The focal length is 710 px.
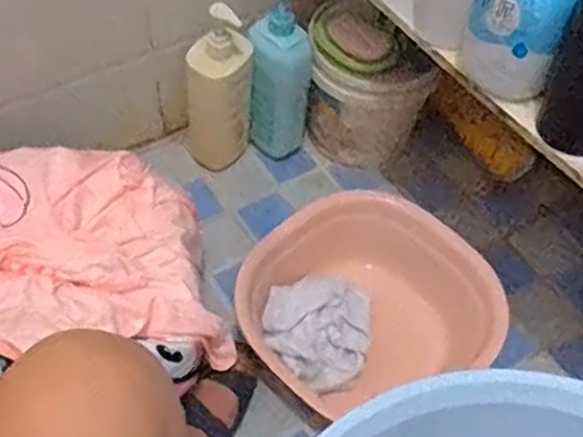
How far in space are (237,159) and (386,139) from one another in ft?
0.707

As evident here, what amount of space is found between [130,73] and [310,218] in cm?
31.5

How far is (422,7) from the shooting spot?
27.29 inches

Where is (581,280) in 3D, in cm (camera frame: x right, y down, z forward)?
(38.3, 8.2, 93.8)

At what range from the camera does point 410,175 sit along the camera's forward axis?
3.395 ft

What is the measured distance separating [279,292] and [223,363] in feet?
0.351

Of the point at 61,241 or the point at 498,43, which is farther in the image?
the point at 61,241

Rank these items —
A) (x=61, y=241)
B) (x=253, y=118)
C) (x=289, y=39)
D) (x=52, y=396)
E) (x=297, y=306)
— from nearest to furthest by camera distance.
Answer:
1. (x=52, y=396)
2. (x=61, y=241)
3. (x=297, y=306)
4. (x=289, y=39)
5. (x=253, y=118)

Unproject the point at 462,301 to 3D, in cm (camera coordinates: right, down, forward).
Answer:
(19.7, 9.6, 81.4)

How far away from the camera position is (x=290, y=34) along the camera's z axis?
2.936 ft

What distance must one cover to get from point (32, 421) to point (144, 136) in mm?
756

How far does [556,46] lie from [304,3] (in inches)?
17.22

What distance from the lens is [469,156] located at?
101.1 centimetres

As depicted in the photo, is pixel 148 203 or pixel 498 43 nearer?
pixel 498 43

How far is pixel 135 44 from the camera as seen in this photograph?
90.3 cm

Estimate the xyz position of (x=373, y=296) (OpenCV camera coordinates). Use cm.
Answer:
(9.9, 9.4, 84.9)

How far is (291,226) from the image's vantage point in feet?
2.740

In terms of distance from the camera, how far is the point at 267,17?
893 millimetres

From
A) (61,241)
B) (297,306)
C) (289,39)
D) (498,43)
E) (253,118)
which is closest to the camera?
(498,43)

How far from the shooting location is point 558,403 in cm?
51.7

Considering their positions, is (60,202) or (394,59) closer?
(60,202)

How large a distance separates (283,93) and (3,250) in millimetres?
421

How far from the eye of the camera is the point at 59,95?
0.894 meters
